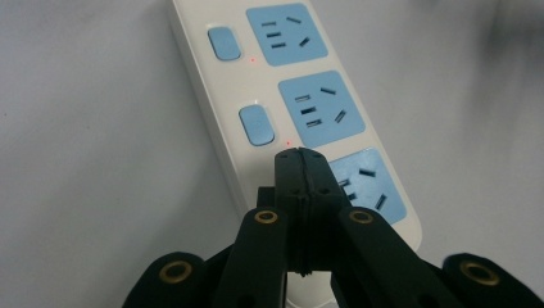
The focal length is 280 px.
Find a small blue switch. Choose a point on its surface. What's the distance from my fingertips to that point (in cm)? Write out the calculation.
Where the fingertips would meet: pixel (296, 172), depth: about 11.4 cm
Small blue switch: pixel (256, 123), depth: about 11.9 cm
Ahead = object depth - fingertip depth = 11.9 - 11.4 = 0.5 cm
Right of the fingertips: about -1.6 cm
Down from the fingertips: about -2.0 cm
Distance = sqrt(ahead^2 + right^2 + down^2) = sqrt(0.5^2 + (-1.6)^2 + (-2.0)^2) = 2.6 cm
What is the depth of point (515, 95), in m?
0.215
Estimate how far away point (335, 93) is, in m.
0.134
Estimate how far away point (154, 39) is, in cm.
14.9
